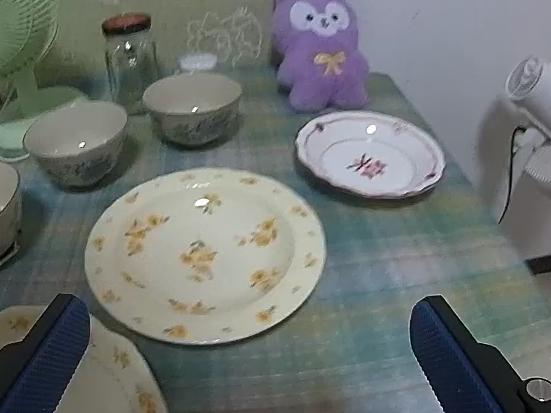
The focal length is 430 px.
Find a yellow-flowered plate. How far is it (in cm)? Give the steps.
Pixel: (208, 255)
Edge pixels: (85, 256), (325, 256)
Size in the image = 325 - 85 = 240 px
Physical size: about 20.6 cm
Distance = focal length * physical size / size in the image = 430 * 20.6 / 240 = 36.9 cm
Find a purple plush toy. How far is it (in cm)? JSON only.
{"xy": [315, 31], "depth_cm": 58.6}
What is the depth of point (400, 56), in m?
0.73
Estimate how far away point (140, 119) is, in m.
0.61
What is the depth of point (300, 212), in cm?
39.3
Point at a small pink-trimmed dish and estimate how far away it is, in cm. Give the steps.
Pixel: (364, 152)
Edge pixels: (297, 136), (442, 173)
Size in the image = sqrt((442 - 297)^2 + (173 - 136)^2) = 150 px
Physical size: about 17.5 cm
Distance = focal length * physical size / size in the image = 430 * 17.5 / 150 = 50.2 cm
